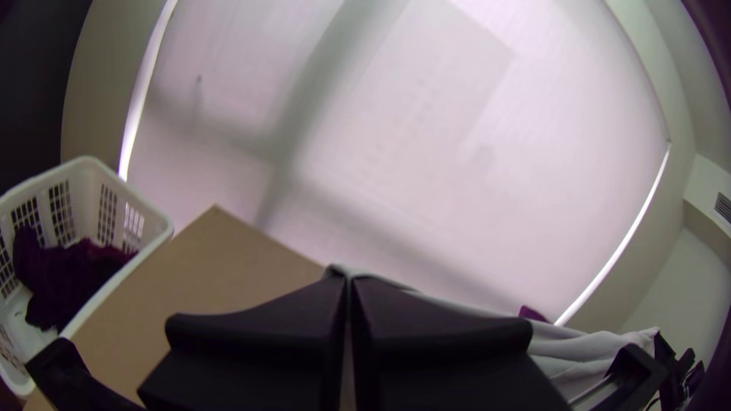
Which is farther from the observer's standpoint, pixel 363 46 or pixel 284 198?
pixel 284 198

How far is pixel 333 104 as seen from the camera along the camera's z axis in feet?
1.914

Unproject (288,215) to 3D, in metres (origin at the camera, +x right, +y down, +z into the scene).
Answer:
(-0.161, 0.014, 0.709)

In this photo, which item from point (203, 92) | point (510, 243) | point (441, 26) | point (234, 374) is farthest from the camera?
point (510, 243)

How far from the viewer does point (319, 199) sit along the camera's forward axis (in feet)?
2.246

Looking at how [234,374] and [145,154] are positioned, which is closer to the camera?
[234,374]

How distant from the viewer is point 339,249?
2.428ft

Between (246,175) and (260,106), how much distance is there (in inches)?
7.39

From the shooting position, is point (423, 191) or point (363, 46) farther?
point (423, 191)

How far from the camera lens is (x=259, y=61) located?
1.767ft

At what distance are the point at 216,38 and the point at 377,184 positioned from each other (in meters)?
0.578

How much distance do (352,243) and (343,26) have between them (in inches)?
22.33

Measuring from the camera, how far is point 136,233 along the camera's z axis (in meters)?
0.515

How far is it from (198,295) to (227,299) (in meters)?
0.057

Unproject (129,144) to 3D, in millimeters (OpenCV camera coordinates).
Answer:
(-716, -219, 625)

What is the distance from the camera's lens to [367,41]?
0.513 metres

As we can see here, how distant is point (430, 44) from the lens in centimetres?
50.4

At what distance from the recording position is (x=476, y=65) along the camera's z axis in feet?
1.674

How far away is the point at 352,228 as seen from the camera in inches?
28.08

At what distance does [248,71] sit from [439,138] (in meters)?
0.499

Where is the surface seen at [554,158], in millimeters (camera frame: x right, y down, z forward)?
(605, -151, 578)

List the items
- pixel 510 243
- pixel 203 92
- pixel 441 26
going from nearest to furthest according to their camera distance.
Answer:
pixel 441 26
pixel 203 92
pixel 510 243

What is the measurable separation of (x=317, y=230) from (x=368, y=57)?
468mm
